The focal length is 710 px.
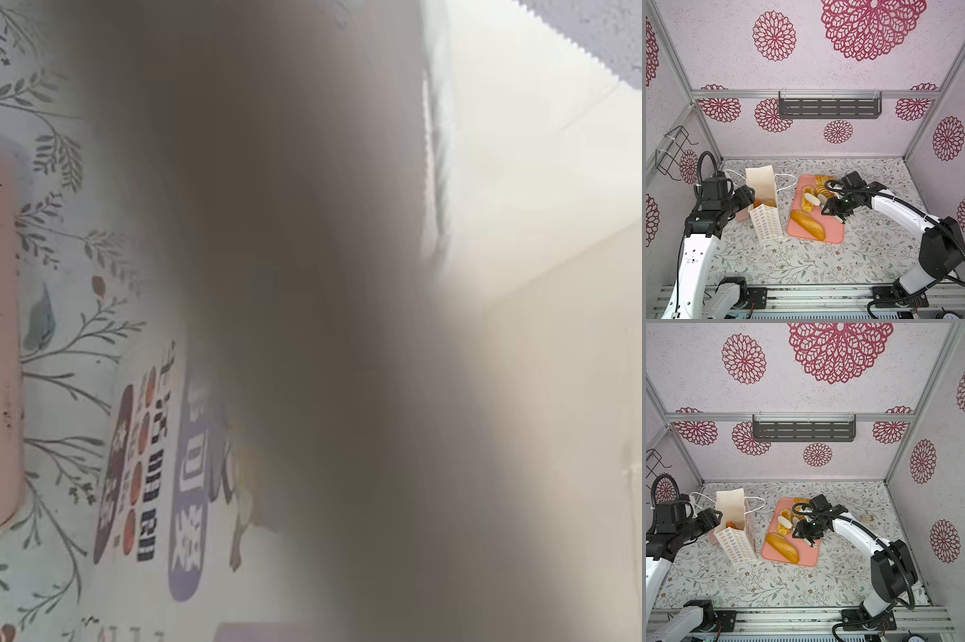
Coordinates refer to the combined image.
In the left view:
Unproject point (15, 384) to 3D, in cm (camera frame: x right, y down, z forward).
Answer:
(-12.8, 2.6, 31.5)

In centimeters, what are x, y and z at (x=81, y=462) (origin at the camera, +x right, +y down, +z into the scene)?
(-11.1, 6.3, 34.5)

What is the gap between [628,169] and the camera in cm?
18.0

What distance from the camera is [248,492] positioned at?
172 millimetres

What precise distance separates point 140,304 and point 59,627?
14.8cm

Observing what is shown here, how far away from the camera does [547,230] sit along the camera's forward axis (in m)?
0.20

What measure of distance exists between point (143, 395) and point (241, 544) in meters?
0.14

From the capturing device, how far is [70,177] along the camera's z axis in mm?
387

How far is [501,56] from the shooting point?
0.15 m

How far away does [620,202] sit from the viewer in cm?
19.0

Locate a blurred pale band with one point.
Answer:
(312,342)

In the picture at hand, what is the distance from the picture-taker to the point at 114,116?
1.338 ft

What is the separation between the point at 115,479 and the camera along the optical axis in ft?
0.98
